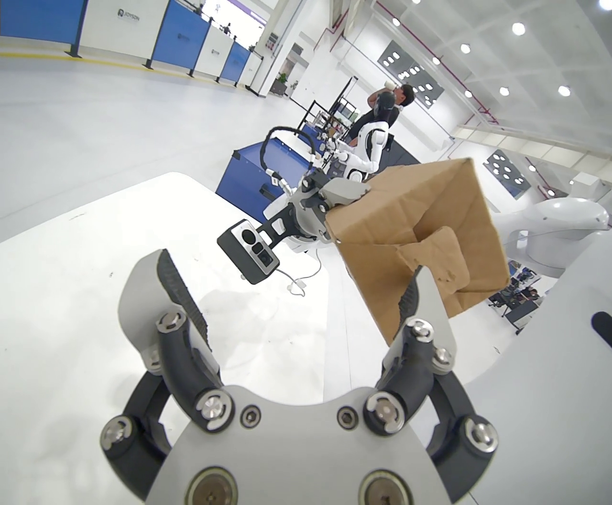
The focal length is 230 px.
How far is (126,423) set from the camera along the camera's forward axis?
0.07m

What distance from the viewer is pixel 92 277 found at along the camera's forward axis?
35.7cm

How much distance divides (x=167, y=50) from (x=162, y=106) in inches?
68.45

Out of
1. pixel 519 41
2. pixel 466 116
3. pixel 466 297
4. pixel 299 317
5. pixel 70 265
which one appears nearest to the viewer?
pixel 466 297

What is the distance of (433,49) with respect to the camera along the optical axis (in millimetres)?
5165

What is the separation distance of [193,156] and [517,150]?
6942mm

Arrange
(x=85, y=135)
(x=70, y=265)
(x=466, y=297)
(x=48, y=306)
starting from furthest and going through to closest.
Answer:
(x=85, y=135), (x=70, y=265), (x=48, y=306), (x=466, y=297)

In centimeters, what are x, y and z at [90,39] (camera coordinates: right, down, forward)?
(-250.2, -264.5, 241.0)

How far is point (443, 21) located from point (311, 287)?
6532 mm

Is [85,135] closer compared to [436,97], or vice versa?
[85,135]

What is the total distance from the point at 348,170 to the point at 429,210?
2.34 metres

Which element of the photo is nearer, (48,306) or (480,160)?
(48,306)

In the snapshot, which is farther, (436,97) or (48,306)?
(436,97)

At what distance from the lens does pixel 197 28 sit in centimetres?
365.0

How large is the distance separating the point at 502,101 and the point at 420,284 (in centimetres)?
766.4

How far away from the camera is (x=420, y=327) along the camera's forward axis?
0.09 m

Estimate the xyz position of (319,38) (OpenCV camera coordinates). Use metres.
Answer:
(0.534, -5.453, 5.398)

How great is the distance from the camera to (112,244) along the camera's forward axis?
416mm

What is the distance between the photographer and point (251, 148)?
34.23 inches

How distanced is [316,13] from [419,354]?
25.320 ft

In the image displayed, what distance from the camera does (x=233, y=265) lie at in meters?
0.56

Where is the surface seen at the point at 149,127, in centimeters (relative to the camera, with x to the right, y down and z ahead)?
(-146.7, -129.1, 217.9)

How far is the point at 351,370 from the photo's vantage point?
161.2cm
